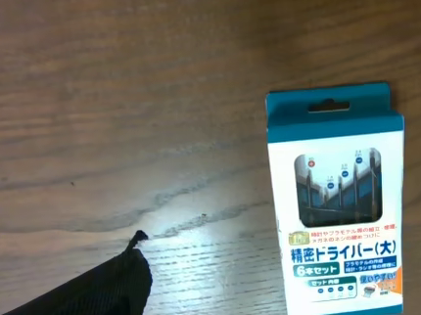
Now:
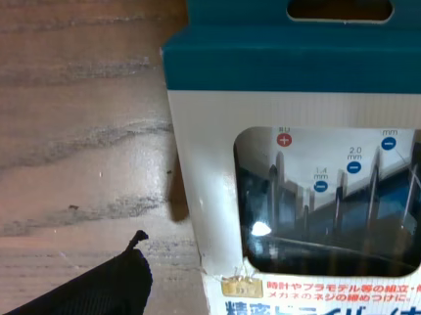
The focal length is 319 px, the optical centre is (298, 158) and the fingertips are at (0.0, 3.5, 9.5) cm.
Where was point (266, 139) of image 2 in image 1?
[303, 164]
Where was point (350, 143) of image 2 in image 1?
[341, 161]
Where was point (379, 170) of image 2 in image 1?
[357, 174]
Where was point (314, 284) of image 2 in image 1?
[334, 231]
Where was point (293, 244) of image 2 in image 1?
[321, 213]
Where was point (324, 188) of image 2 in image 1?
[332, 186]
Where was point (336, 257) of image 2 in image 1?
[342, 219]
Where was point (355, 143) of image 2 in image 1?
[343, 161]
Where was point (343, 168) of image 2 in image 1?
[340, 175]
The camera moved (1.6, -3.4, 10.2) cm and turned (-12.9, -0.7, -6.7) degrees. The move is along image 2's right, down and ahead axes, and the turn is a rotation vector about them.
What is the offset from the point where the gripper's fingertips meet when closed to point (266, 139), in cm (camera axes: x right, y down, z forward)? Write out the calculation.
Match in image 1: (303, 164)
Lens distortion: small
Corrected for the turn = (303, 164) rotated by (12.9, 0.7, 6.7) degrees = (311, 92)
Shift in y = 92 - 139 = -47 px
Pixels from centre = 92 - 158 = -66 px
Depth = (focal length × move down - pixels from centre × move ahead) / shift = (319 × (-3.4) - (-66) × 10.2) / (-47) = (-1084.6 - (-673.2)) / (-47) = -411.4 / (-47) = 8.8 cm
Right of the camera = (x - centre x) × depth / focal length = (266 - 298) × 8.8 / 319 = -0.9 cm
Down from the camera = (y - centre y) × depth / focal length = (139 - 158) × 8.8 / 319 = -0.5 cm
From the fingertips = (right, down, depth) - fingertips = (-0.9, -0.5, 8.8) - (0.0, 3.5, 9.5) = (-0.9, -4.0, -0.7) cm
Between the fingers? no
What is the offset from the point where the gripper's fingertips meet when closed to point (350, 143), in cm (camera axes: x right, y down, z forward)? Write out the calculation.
Match in image 1: (341, 161)
Lens distortion: small
Corrected for the turn = (341, 161) rotated by (12.9, 0.7, 6.7) degrees = (350, 94)
Shift in y = 94 - 143 = -49 px
Pixels from centre = 94 - 158 = -64 px
Depth = (focal length × move down - pixels from centre × move ahead) / shift = (319 × (-3.4) - (-64) × 10.2) / (-49) = (-1084.6 - (-652.8)) / (-49) = -431.8 / (-49) = 8.8 cm
Right of the camera = (x - centre x) × depth / focal length = (350 - 298) × 8.8 / 319 = 1.4 cm
Down from the camera = (y - centre y) × depth / focal length = (143 - 158) × 8.8 / 319 = -0.4 cm
From the fingertips = (right, down, depth) - fingertips = (1.4, -0.4, 8.8) - (0.0, 3.5, 9.5) = (1.4, -3.9, -0.7) cm
Between the fingers? no
